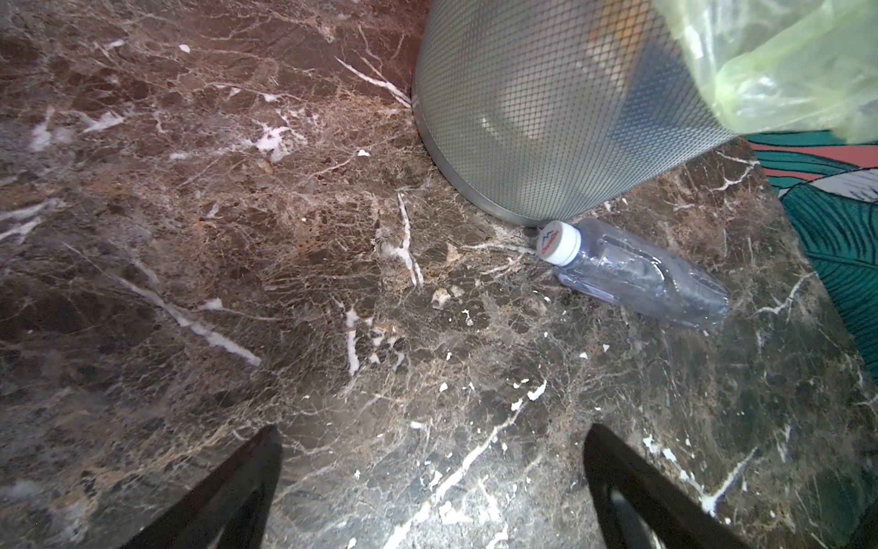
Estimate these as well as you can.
Query: Is more or less of the bottle located at x=605, y=261 found on the photo's left half than on its right half?
Result: Less
Query: The bottle located at x=605, y=261 would linger in the frame longest under a pan in which direction, left or right?
Result: Right
